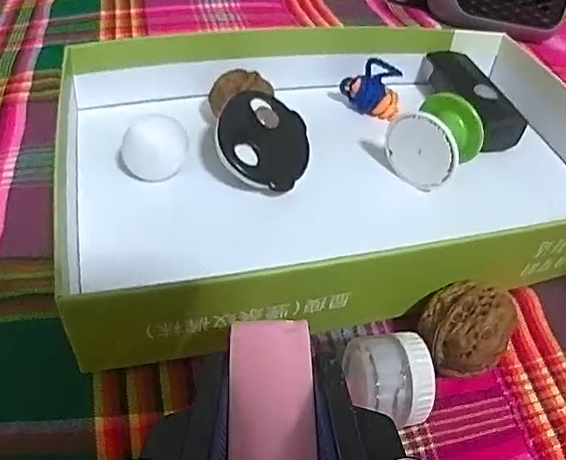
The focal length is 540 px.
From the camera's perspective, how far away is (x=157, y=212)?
0.198 meters

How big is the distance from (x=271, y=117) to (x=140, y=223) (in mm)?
64

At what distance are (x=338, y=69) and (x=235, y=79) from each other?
0.214 ft

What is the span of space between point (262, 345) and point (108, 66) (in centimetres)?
17.1

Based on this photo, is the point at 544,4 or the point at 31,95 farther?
the point at 544,4

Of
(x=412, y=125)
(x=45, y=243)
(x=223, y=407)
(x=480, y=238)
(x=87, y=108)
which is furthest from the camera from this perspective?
(x=87, y=108)

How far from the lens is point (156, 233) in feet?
0.626

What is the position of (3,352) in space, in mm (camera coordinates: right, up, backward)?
(-88, -39, -151)

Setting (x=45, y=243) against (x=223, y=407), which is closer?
(x=223, y=407)

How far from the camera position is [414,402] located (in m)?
0.132

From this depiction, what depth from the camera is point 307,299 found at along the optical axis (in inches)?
5.88

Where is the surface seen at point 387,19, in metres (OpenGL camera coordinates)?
(0.076, 0.151, -0.361)

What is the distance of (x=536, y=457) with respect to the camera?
0.143m

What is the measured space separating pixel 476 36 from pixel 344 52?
0.083 meters

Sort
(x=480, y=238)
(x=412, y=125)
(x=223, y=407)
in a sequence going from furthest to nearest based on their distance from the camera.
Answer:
(x=412, y=125) > (x=480, y=238) > (x=223, y=407)

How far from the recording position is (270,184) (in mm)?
203

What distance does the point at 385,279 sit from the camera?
15.4 cm

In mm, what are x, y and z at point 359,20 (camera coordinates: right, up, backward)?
(54, 146, -353)

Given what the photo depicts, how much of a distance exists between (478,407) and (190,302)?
0.312 feet

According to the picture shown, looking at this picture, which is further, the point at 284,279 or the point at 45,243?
the point at 45,243

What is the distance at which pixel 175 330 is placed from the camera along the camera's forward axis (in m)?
0.143

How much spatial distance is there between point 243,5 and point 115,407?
0.290 meters

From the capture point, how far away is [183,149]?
0.205m
